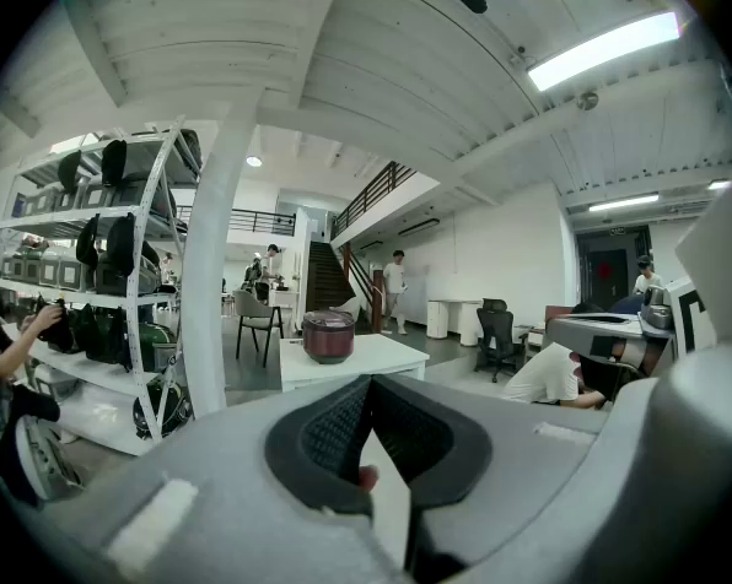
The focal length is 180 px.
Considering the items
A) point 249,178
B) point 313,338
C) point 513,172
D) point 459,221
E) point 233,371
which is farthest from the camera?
point 249,178

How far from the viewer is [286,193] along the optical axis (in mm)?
6453

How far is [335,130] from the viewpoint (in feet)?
4.592

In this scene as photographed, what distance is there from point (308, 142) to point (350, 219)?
316.0 cm

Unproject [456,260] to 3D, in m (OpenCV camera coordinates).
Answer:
(1.799, -0.617, 3.443)

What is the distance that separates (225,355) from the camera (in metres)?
1.887

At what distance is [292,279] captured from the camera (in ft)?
10.967

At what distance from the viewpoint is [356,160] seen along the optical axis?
5.989 metres

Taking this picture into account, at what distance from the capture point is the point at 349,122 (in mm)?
1389

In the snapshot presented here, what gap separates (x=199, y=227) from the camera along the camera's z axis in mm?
930

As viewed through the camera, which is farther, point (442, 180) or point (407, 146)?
point (442, 180)

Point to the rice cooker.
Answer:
(327, 338)

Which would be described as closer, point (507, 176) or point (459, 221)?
point (507, 176)

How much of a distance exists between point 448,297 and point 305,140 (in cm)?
654.0

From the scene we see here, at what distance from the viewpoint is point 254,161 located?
479.0cm

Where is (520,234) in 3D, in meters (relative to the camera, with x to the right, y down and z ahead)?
(2.392, -0.866, 2.307)

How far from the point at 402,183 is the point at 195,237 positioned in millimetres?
3125

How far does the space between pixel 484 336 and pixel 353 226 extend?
414.5 centimetres
